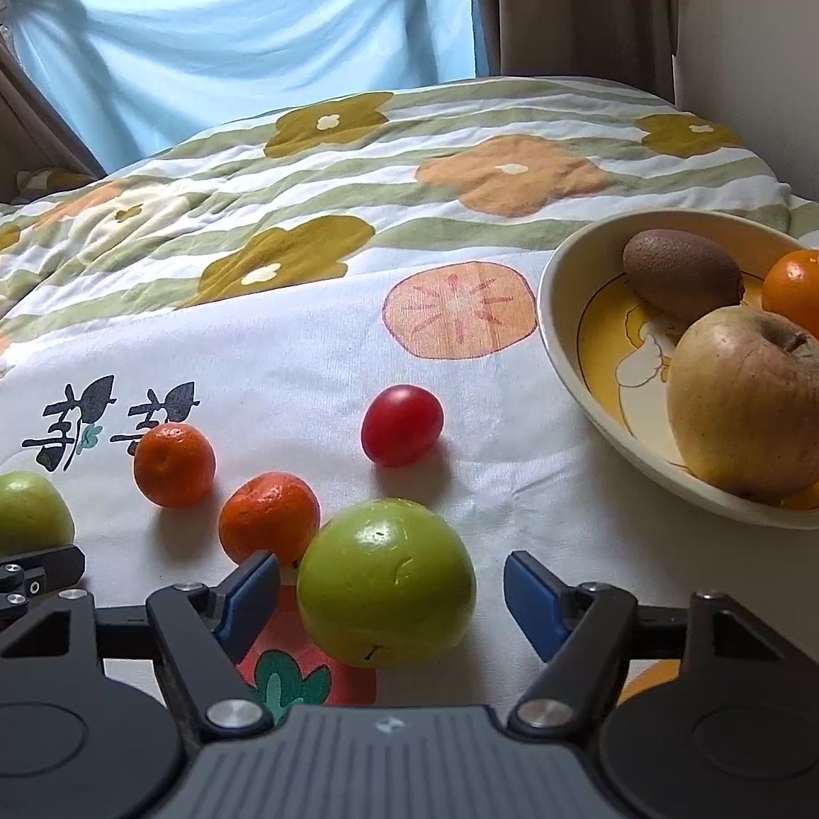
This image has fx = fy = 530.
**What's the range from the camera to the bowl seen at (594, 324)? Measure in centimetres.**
Estimated at 23.9 cm.

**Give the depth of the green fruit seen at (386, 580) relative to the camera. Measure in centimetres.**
Around 12.1 cm.

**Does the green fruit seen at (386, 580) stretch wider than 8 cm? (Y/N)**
N

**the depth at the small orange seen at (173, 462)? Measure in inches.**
Roughly 8.2 in.

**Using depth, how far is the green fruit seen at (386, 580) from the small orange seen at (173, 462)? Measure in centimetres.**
Best guess: 12.5 cm.

